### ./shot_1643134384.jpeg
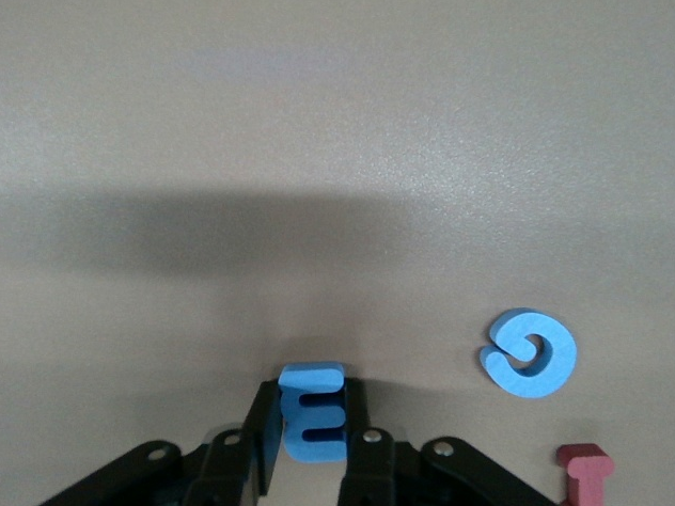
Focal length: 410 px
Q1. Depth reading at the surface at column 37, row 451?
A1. around 162 mm

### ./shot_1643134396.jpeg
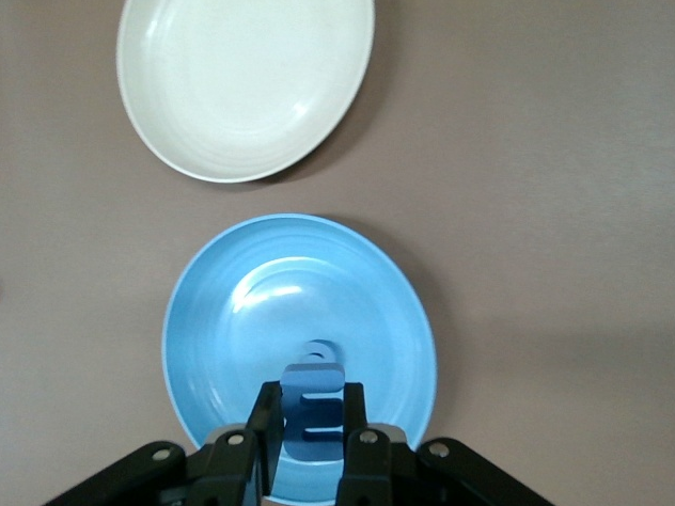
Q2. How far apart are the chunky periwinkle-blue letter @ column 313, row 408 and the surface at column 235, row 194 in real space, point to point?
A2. around 208 mm

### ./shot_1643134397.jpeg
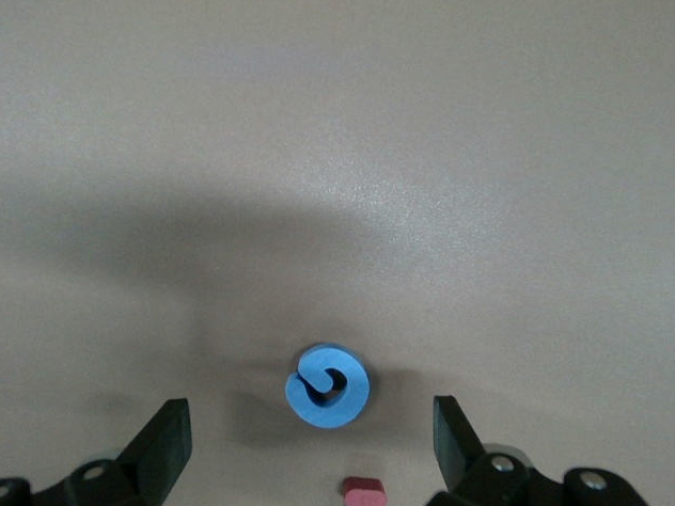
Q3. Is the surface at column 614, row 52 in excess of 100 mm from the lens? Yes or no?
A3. yes

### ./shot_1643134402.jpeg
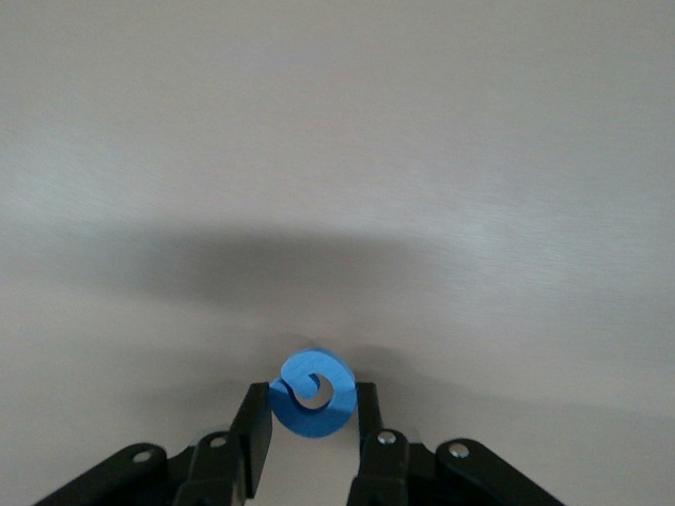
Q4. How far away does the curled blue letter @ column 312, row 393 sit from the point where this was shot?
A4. around 152 mm

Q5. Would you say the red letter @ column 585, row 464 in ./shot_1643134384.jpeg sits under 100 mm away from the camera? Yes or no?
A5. no

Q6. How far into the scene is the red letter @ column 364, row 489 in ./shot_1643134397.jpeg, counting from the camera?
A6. around 165 mm

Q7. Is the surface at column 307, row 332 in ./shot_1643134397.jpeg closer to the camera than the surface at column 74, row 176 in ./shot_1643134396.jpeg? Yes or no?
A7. yes

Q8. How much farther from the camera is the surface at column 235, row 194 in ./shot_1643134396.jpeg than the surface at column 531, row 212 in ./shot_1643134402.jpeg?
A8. 141 mm

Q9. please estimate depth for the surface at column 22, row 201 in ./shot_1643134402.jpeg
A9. around 192 mm

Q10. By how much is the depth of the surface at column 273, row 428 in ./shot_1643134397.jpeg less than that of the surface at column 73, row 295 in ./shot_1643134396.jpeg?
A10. 197 mm

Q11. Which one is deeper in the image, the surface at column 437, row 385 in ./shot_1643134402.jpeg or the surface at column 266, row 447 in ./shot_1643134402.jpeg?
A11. the surface at column 437, row 385 in ./shot_1643134402.jpeg

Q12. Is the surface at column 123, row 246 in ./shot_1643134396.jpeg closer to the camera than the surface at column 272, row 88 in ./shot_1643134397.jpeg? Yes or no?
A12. no

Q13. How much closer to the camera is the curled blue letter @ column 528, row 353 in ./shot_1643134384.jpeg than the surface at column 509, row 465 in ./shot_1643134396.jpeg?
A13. 114 mm

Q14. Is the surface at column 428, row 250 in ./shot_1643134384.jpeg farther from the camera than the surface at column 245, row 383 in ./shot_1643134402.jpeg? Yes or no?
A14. no

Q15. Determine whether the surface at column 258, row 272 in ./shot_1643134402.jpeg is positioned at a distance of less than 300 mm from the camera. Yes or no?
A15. yes

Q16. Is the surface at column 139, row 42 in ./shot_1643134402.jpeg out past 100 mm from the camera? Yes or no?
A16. yes

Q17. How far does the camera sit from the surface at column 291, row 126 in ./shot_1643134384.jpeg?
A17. around 147 mm

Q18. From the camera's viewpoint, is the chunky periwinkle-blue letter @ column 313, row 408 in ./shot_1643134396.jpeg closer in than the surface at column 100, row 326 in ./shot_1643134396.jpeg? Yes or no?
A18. yes

